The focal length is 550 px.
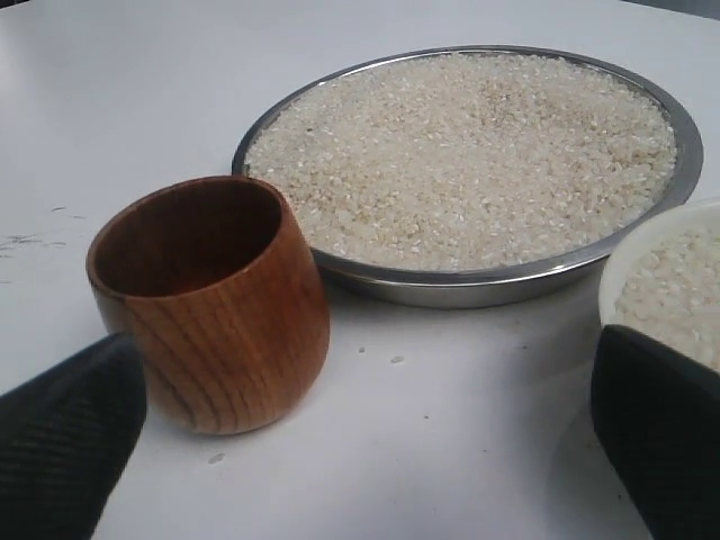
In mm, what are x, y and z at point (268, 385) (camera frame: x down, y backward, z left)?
(46, -182, 30)

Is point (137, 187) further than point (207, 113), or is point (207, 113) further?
point (207, 113)

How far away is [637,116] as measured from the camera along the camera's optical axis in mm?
290

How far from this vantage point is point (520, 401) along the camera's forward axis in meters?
0.208

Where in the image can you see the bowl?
(641, 242)

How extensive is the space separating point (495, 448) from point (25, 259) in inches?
10.81

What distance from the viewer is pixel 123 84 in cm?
50.5

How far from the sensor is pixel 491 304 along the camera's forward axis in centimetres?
23.2

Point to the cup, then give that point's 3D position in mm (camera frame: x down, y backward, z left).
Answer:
(215, 326), at (24, -163, 43)

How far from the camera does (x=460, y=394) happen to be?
0.213 metres

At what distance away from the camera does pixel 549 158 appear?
280mm

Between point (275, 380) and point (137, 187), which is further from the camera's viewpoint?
point (137, 187)

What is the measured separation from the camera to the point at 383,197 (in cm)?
25.8

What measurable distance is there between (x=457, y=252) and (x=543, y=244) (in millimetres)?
34

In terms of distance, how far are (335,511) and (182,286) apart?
0.102 meters

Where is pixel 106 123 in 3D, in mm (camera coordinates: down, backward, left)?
(-98, -446, 203)

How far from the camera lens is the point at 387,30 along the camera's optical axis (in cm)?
53.4

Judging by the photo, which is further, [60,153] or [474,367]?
[60,153]

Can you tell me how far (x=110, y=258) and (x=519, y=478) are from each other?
0.154 metres
